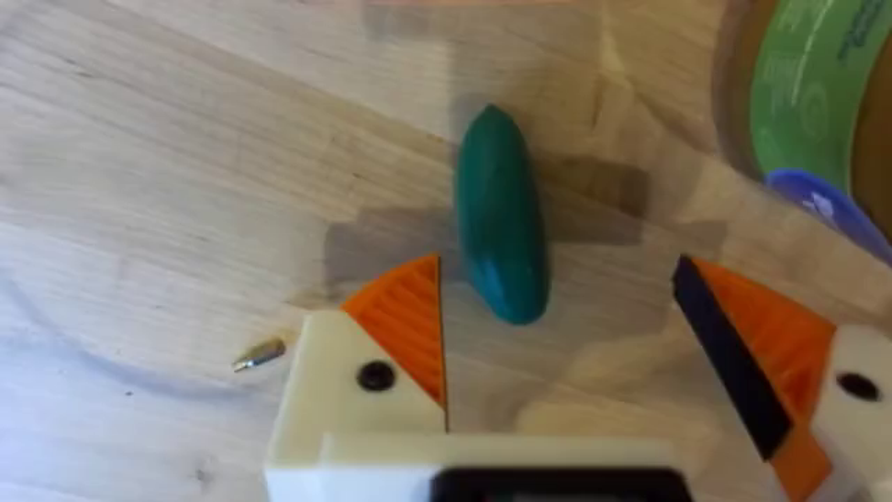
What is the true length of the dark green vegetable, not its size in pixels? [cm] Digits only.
8.5

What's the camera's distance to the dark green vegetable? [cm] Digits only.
18.7

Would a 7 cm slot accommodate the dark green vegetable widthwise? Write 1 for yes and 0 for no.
1

